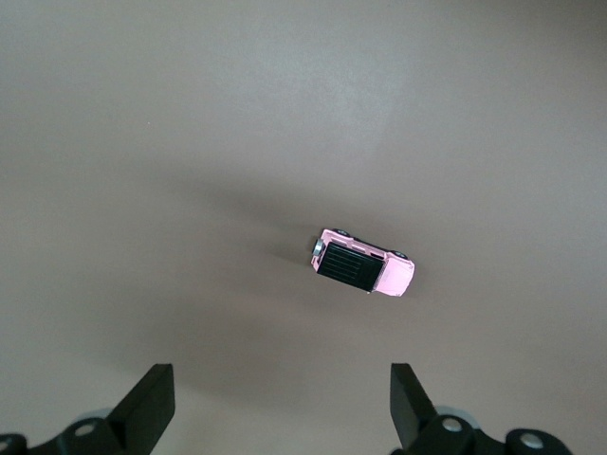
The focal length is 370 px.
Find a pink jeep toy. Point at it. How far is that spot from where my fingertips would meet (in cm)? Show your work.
Where the fingertips would meet: pixel (283, 370), depth ≈ 16.4 cm
Pink jeep toy: pixel (342, 258), depth ≈ 42.8 cm
Forward = object depth - fingertip depth = 42.8 - 16.4 = 26.4 cm
Right of the fingertips ≈ 5.3 cm
Down from the fingertips ≈ -3.1 cm
Straight-line distance = √(forward² + right² + down²) = √(26.4² + 5.3² + (-3.1)²) = 27.1 cm
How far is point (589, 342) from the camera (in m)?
0.508
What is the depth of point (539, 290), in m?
0.489
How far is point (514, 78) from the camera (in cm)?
42.1
